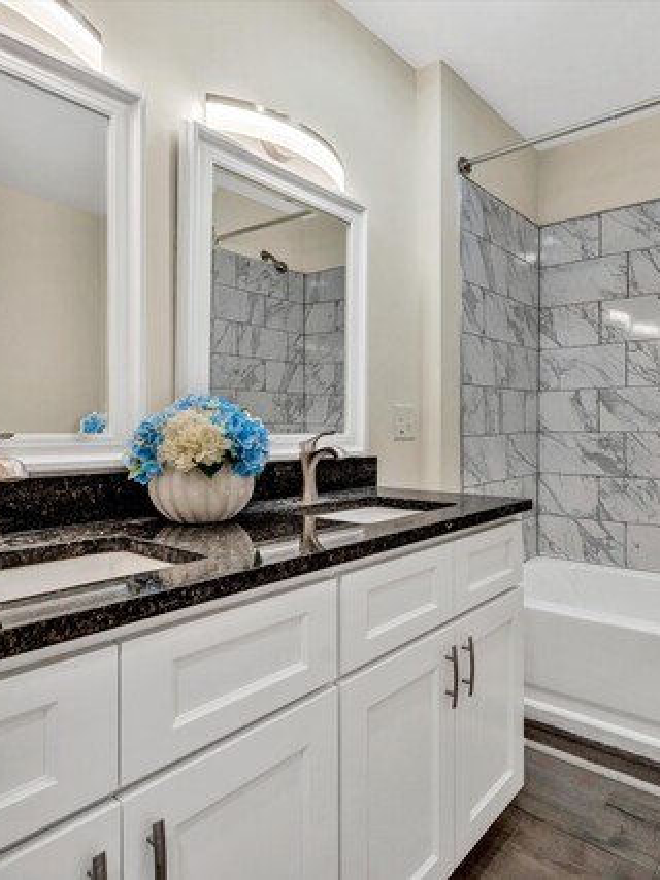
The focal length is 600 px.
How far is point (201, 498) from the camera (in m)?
1.283
